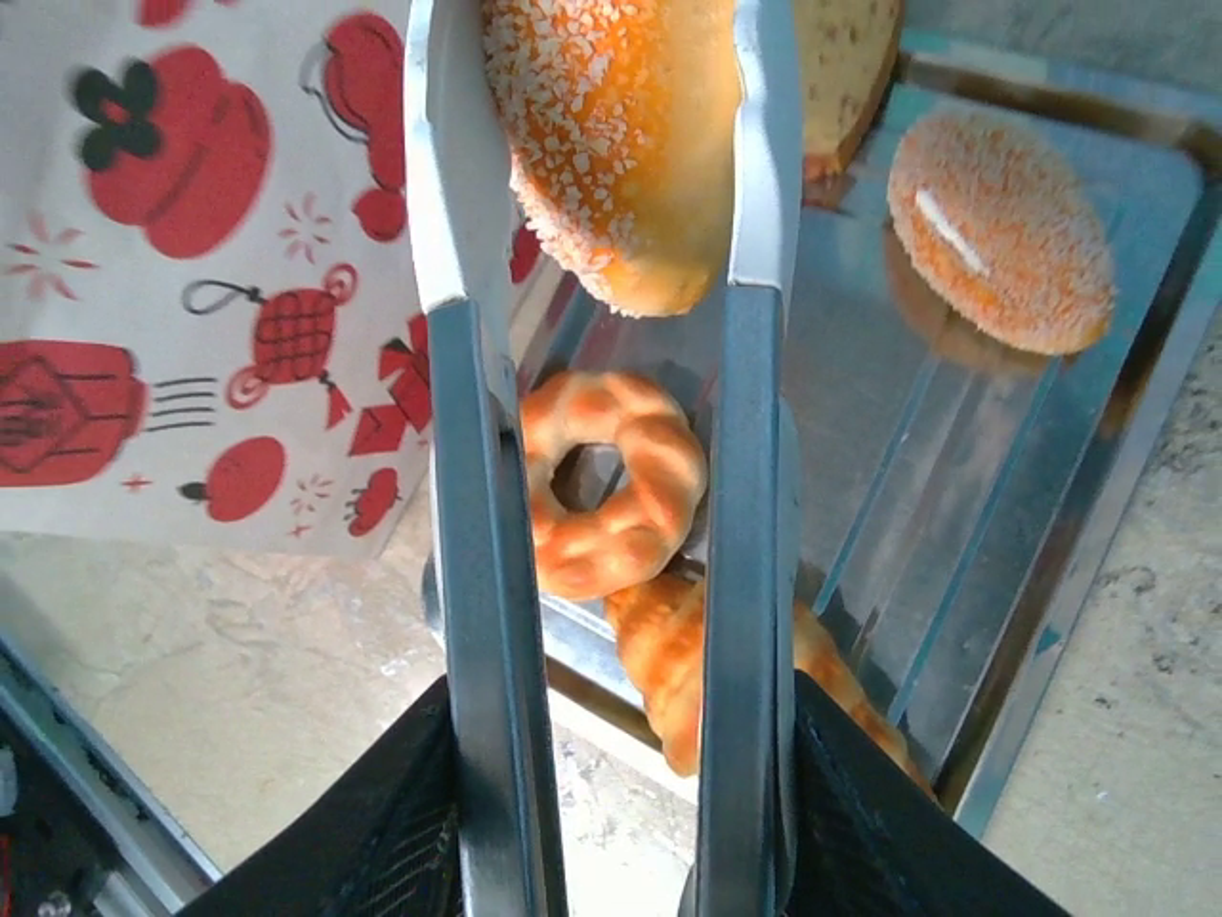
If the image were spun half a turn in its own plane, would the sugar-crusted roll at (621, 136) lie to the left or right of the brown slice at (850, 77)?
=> right
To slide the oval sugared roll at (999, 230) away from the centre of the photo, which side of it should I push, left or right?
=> left
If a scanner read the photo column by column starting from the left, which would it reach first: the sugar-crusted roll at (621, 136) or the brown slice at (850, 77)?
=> the sugar-crusted roll
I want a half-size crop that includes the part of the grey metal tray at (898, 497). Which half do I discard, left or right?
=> left
